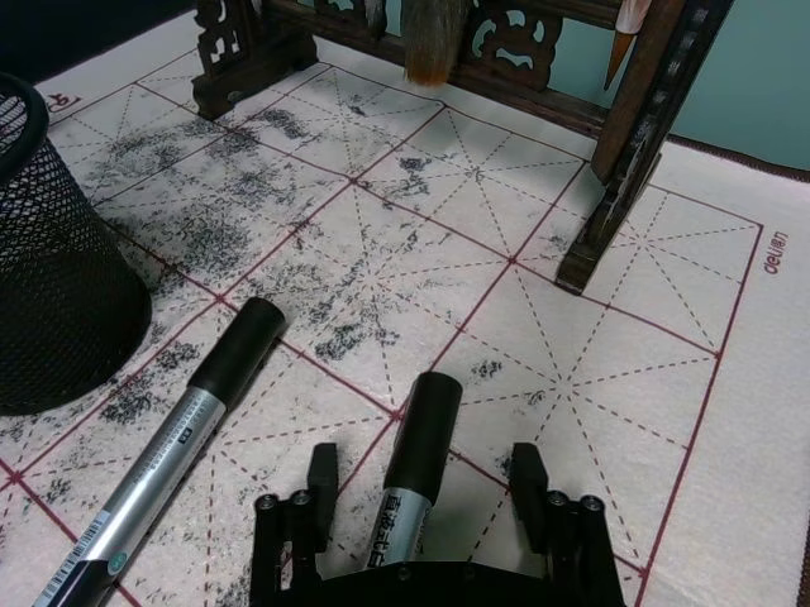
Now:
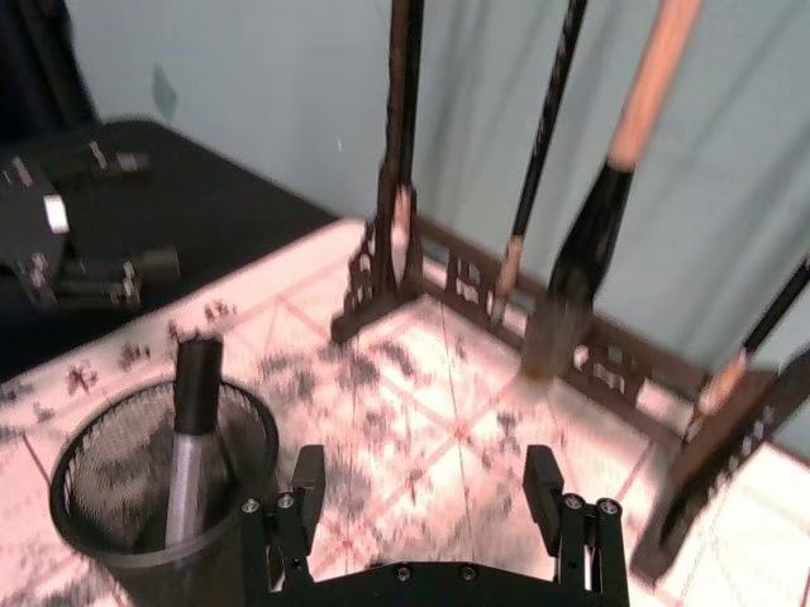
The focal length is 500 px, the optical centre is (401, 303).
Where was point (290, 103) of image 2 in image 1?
out of view
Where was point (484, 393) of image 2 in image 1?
[384, 143]
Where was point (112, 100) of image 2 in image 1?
out of view
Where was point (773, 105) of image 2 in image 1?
out of view
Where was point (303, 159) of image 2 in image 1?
out of view
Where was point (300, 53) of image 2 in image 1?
out of view
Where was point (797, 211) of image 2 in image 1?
out of view
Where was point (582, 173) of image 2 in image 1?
out of view
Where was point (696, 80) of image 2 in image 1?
out of view
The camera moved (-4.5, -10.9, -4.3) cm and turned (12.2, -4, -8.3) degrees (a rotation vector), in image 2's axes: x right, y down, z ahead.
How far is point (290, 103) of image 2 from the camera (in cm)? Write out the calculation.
Match in image 1: out of view, so can't triangulate
Estimated depth ≈ 58.2 cm
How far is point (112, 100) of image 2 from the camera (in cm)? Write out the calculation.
Match in image 1: out of view, so can't triangulate
Estimated depth ≈ 81.6 cm
